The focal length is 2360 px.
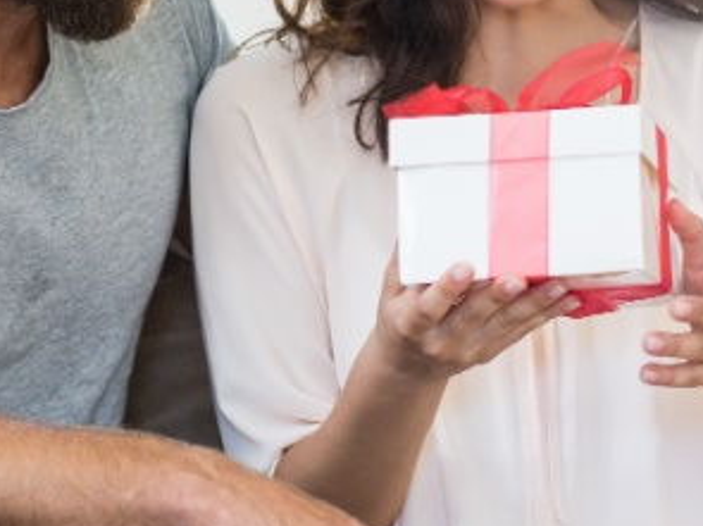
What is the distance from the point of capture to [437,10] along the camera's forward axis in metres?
2.01

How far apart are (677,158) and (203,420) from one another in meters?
0.50

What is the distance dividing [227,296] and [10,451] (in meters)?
0.36

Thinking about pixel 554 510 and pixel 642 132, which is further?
pixel 554 510

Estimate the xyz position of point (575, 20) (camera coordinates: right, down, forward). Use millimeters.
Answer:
(192, -208, 2012)

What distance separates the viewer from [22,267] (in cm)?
188

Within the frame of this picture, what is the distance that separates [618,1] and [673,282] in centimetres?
42

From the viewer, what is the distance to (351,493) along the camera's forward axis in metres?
1.82

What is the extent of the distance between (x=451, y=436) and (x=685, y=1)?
1.43ft

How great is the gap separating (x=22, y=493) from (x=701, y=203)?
0.62 metres

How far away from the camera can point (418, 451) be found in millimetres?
1800

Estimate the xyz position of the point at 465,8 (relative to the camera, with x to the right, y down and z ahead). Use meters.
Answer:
(0.10, -0.22, 2.02)

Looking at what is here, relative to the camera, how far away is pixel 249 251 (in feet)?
6.39

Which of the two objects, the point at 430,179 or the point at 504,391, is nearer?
the point at 430,179

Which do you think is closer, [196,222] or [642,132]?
[642,132]

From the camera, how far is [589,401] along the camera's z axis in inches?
73.5

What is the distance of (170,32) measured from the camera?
206cm

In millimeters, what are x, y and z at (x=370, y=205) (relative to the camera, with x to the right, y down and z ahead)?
(16, -47, 1936)

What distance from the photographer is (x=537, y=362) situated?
1872 millimetres

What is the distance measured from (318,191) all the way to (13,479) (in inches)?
17.4

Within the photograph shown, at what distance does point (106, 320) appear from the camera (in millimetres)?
1952
